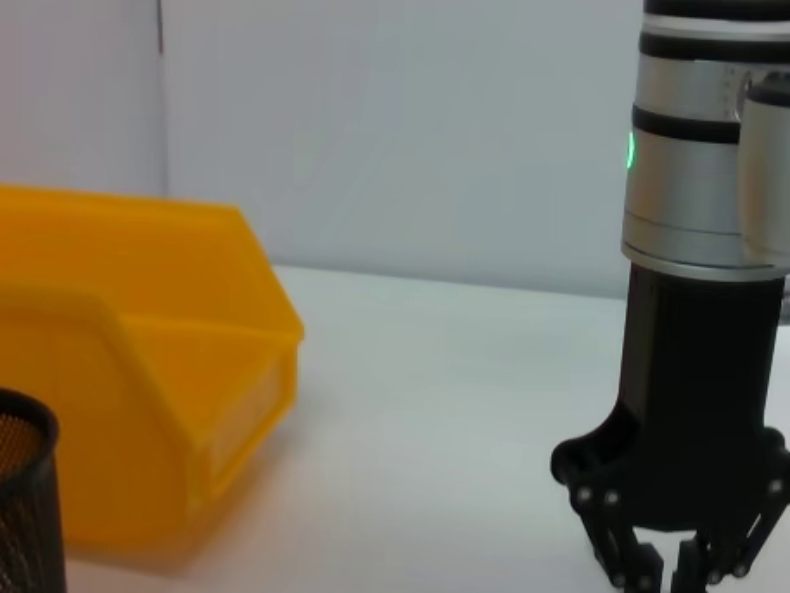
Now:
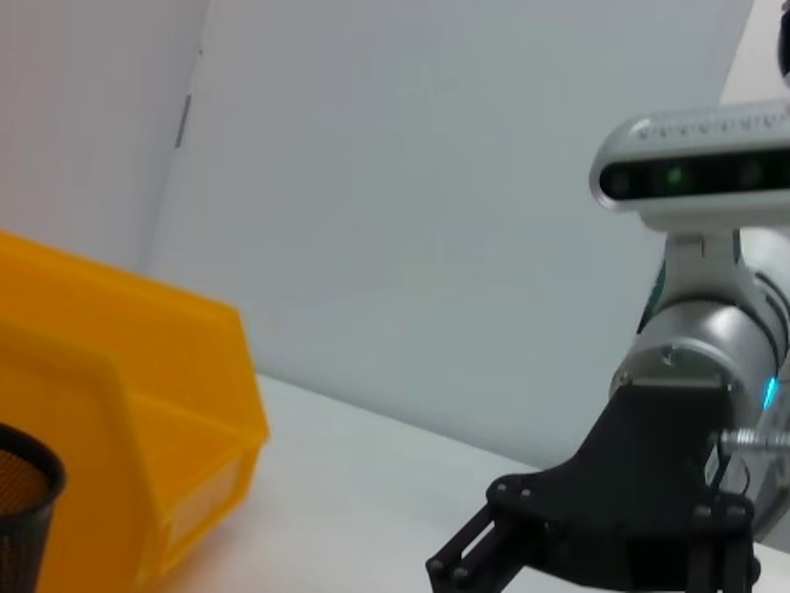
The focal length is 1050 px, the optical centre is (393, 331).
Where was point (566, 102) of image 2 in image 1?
out of view
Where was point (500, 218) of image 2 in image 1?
[509, 46]
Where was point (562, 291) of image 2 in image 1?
[592, 109]
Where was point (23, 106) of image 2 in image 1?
out of view
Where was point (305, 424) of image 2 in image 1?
[353, 309]
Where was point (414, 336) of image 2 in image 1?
[447, 193]
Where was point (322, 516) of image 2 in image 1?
[382, 399]
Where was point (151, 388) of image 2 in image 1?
[171, 310]
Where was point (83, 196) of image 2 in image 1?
[73, 126]
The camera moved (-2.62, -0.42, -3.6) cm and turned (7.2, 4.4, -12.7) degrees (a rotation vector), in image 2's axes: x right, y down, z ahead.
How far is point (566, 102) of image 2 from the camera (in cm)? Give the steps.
Match in image 1: out of view, so can't triangulate
Depth by eye ≈ 79.3 cm
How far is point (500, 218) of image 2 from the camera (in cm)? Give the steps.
Match in image 1: (509, 46)
Lens distortion: small
Without the rotation = (509, 46) rotated by (-7.2, -4.4, 12.7) degrees = (470, 207)
Shift in x = 470 - 500 = -30 px
Pixels from centre = 470 - 393 = 77 px
Depth = (focal length · move right - pixels from centre · move ahead) / shift = (1050 · (-2.62) - 77 · (-3.6)) / (-30) = (-2751 - (-277.2)) / (-30) = -2473.8 / (-30) = 82.5 cm
